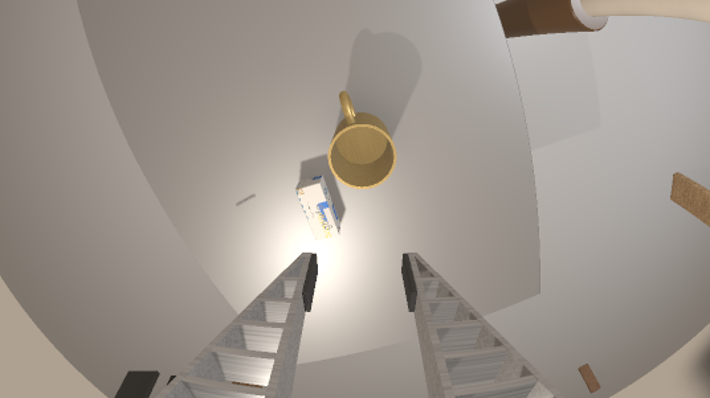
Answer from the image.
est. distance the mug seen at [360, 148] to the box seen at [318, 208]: 0.101 meters.
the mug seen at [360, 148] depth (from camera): 0.414 meters.
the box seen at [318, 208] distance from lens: 0.420 meters.
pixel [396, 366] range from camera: 1.749 meters.
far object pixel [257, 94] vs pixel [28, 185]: Pixel [28, 185].
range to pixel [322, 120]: 0.402 meters.
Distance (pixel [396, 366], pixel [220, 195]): 1.770 meters.
